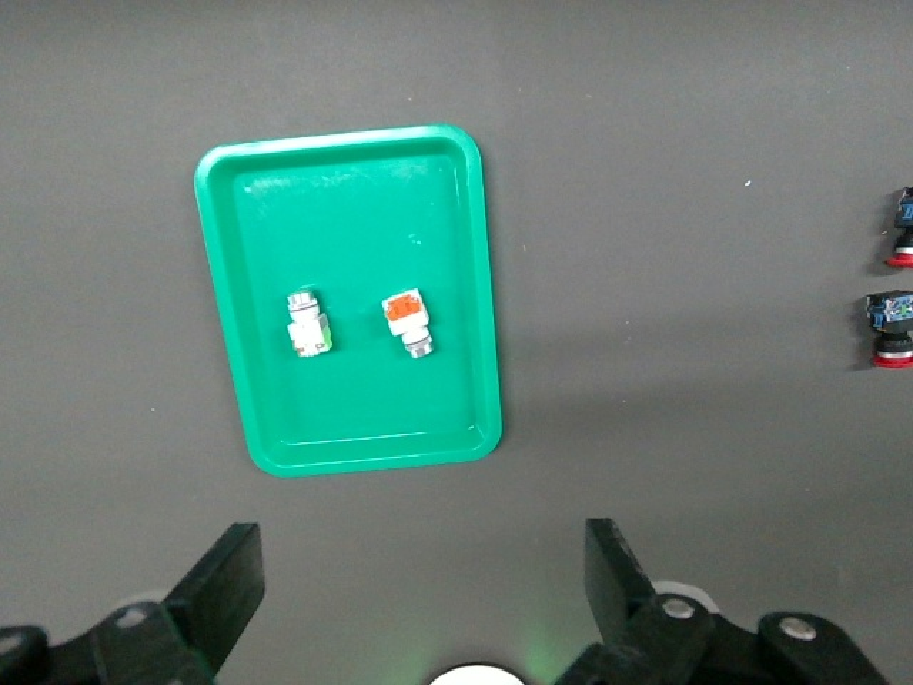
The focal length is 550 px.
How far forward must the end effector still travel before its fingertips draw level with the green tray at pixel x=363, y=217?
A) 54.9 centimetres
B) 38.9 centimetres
B
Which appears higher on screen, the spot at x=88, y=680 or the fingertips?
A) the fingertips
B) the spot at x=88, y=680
A
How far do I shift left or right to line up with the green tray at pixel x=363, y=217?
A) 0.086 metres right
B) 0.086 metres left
B
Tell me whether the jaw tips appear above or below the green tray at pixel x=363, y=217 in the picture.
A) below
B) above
A
